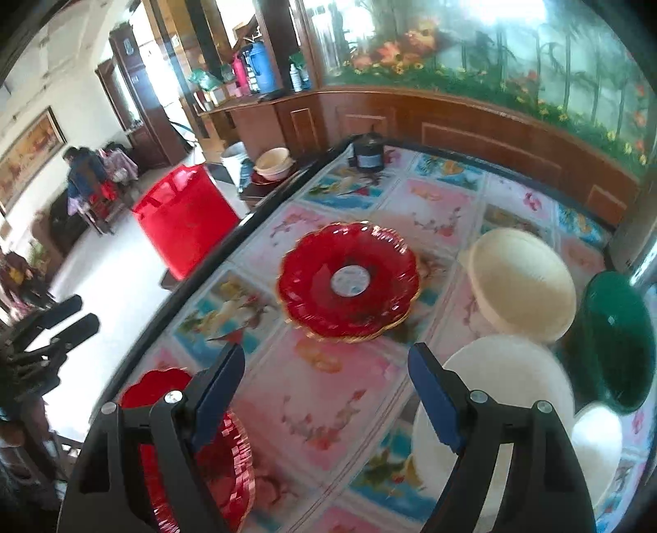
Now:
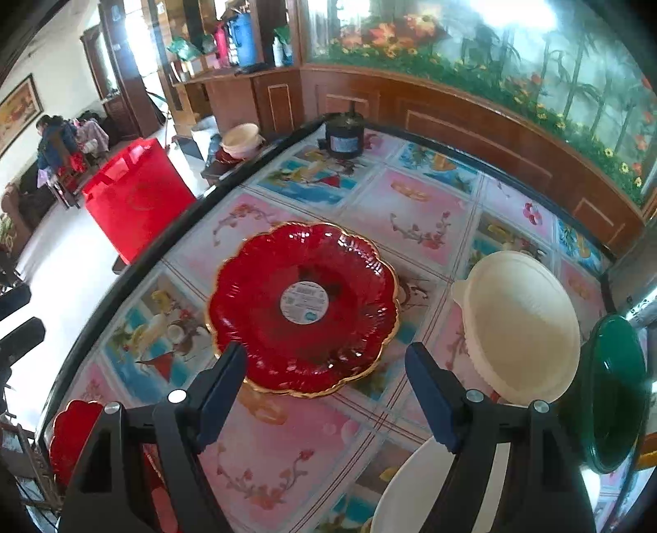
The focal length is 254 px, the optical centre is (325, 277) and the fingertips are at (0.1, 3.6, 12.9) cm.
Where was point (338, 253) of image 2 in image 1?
[372, 242]
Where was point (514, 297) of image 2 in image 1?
[512, 263]
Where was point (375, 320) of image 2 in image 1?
[404, 288]
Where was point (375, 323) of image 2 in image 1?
[404, 290]
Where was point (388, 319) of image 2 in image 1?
[413, 286]
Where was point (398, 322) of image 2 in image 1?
[422, 285]
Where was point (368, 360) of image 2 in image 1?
[400, 314]
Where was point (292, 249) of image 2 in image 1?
[337, 242]
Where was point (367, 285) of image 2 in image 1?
[397, 263]
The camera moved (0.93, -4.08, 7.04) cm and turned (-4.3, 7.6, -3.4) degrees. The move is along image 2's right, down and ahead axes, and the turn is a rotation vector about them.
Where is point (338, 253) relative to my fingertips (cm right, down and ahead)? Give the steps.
In image 1: (372, 242)
Lens distortion: small
Corrected for the turn = (372, 242) rotated by (4.3, -7.6, 3.4) degrees = (341, 225)
Parallax in y = 225 - 253 = -28 px
Pixels from centre = 225 - 277 = -52 px
Depth = (focal length * move down - pixels from centre * move ahead) / parallax = (254 * (-4.08) - (-52) * 7.04) / (-28) = (-1036.32 - (-366.08)) / (-28) = -670.24 / (-28) = 23.9 cm
Right of the camera = (x - centre x) * depth / focal length = (338 - 325) * 23.9 / 254 = 1.2 cm
Down from the camera = (y - centre y) * depth / focal length = (253 - 277) * 23.9 / 254 = -2.3 cm
Offset = (right, down, depth) - fingertips = (1.2, -2.3, 23.9) - (0.1, 3.6, 12.9) = (1.1, -5.9, 11.0) cm
Is that point where the fingertips would close? no
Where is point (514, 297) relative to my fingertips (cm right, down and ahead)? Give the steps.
In image 1: (512, 263)
Lens distortion: too large to triangulate
Depth ~ 19.9 cm
Right of the camera ~ 18.6 cm
Down from the camera ~ 2.0 cm
Offset = (right, down, depth) - fingertips = (18.6, 2.0, 19.9) - (0.1, 3.6, 12.9) = (18.5, -1.6, 7.0) cm
Is that point where the fingertips would close? no
